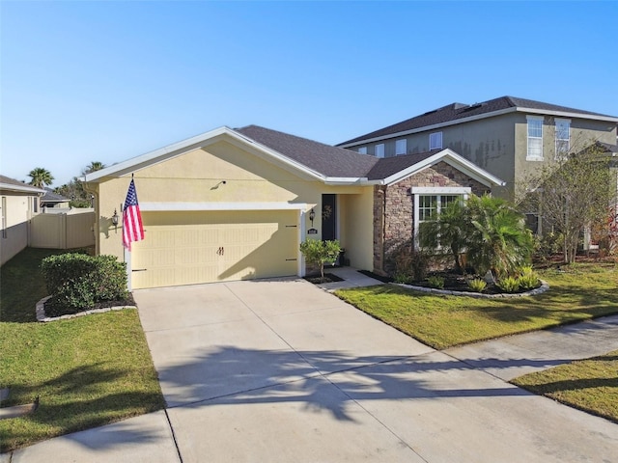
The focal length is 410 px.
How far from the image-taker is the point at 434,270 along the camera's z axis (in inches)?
554

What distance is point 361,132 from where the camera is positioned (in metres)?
32.8

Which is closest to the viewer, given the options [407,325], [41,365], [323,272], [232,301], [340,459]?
[340,459]

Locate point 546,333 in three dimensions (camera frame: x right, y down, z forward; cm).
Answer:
(494, 212, 853)

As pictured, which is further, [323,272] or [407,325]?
[323,272]

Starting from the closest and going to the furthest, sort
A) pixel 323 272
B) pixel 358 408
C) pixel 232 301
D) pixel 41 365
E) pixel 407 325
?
pixel 358 408 < pixel 41 365 < pixel 407 325 < pixel 232 301 < pixel 323 272

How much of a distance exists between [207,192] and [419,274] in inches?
280

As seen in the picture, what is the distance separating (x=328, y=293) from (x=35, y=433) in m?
7.93

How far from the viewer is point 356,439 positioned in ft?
15.4

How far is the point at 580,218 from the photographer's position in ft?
49.4

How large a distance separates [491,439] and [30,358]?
711cm

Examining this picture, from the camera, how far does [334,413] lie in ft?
17.4

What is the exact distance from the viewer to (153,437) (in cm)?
471

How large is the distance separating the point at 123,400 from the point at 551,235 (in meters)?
18.0

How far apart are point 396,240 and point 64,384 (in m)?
10.4

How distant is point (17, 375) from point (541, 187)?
17763 millimetres

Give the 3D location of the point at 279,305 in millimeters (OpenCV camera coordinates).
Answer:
(-755, 1894, 10492)

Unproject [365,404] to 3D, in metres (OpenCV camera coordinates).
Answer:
(0.77, 2.35, 5.54)

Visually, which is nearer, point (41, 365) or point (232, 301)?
point (41, 365)

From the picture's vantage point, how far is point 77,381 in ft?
19.7

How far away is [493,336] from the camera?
27.1 feet

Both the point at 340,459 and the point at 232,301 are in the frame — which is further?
the point at 232,301

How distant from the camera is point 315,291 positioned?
11.9 m
